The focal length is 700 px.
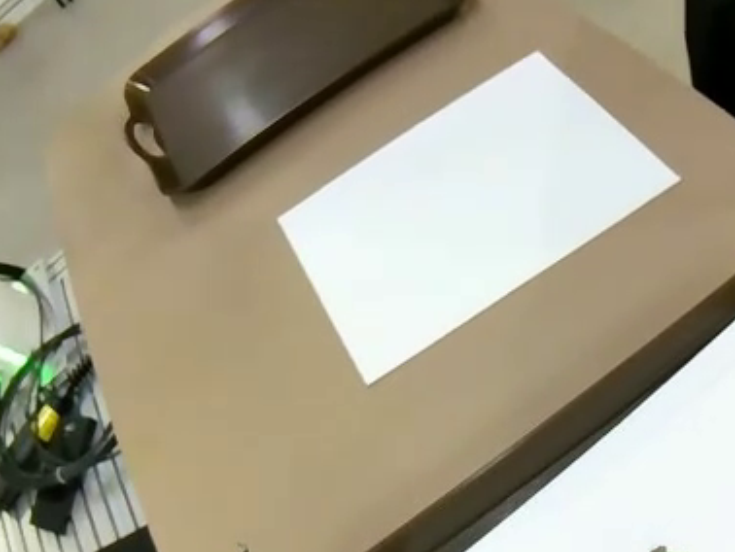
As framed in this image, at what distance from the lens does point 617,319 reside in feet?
1.565

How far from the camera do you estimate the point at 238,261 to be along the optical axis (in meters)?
0.656

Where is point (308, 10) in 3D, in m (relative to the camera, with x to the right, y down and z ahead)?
(-0.079, -0.330, 0.832)

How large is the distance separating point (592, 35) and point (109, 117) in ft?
2.053

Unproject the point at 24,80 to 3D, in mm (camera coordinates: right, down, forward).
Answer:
(-1829, -1069, 3340)

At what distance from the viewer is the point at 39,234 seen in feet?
8.084

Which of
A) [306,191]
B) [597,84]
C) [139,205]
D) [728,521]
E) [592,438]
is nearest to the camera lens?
[728,521]

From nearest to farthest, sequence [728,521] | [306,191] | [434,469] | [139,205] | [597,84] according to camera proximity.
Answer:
[728,521]
[434,469]
[597,84]
[306,191]
[139,205]

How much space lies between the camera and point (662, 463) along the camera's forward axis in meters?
0.409

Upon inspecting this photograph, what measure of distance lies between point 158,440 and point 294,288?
179mm

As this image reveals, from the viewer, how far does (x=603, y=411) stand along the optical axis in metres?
0.433

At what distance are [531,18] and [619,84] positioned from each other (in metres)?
0.142

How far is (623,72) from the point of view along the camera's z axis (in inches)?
23.52

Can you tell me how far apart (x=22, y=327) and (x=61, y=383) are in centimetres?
10.7

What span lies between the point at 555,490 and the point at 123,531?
0.522 meters

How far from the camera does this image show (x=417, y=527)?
43.4 centimetres

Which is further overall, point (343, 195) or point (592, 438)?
point (343, 195)

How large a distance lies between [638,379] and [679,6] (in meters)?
1.765

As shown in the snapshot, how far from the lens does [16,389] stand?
87.2 centimetres

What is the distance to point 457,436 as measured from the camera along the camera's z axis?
1.576 feet

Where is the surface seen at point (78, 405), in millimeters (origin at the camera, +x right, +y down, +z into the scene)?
(-382, 159, 860)

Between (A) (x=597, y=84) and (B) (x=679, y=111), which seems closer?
(B) (x=679, y=111)
